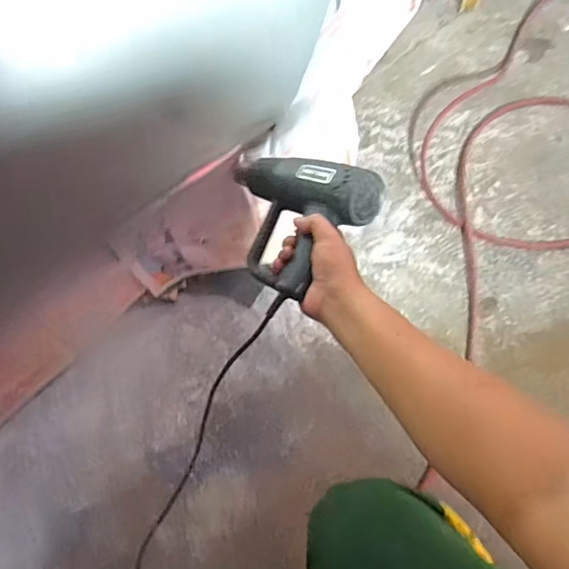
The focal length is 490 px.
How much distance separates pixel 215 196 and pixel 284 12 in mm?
331

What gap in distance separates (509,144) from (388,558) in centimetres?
115.7

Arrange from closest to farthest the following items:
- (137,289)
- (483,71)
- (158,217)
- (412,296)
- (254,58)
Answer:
(254,58), (158,217), (137,289), (412,296), (483,71)

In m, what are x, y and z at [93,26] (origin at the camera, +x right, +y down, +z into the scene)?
(-0.300, -0.397, 0.731)

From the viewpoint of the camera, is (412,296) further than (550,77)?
No

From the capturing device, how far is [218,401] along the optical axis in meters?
0.979

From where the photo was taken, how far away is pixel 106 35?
74.4 cm

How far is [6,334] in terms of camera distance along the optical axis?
0.826 meters

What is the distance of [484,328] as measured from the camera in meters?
1.130

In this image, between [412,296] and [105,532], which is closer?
[105,532]

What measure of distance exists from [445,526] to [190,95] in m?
0.714

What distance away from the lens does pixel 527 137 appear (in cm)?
140.2

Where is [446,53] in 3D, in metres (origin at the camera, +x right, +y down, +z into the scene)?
(0.426, -0.643, 1.518)

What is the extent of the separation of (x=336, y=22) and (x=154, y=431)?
851 mm

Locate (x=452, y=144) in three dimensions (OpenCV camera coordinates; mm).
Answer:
(400, -349, 1361)

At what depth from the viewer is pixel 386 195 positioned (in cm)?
127.5

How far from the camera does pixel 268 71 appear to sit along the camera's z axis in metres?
0.804

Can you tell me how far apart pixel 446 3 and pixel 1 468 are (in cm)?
171.9

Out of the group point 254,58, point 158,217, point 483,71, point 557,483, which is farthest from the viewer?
point 483,71

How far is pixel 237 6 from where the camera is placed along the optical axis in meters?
0.755

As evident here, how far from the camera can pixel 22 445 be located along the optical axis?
921 millimetres

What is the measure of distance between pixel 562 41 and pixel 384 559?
1568 mm

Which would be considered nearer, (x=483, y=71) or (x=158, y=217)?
(x=158, y=217)
